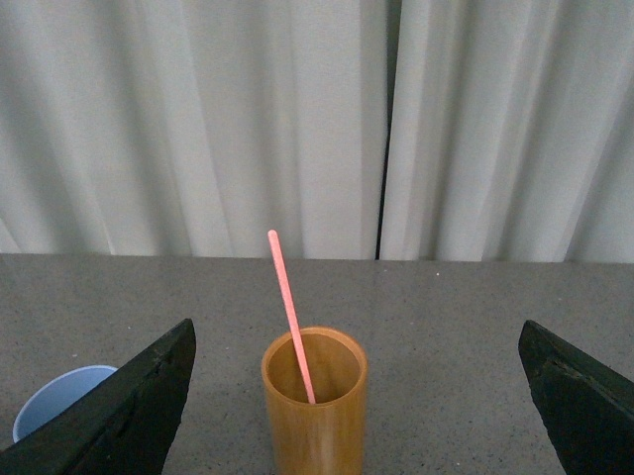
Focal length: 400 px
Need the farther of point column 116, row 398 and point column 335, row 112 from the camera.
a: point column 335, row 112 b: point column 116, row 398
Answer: a
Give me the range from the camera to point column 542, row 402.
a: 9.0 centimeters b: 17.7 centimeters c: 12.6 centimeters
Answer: a
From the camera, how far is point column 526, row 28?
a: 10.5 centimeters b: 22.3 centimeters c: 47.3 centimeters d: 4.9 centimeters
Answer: c
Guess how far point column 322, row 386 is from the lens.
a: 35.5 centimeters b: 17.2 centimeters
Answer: a
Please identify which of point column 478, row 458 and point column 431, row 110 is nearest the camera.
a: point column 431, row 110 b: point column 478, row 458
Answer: b
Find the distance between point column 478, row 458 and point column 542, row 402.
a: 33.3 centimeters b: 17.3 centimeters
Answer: a
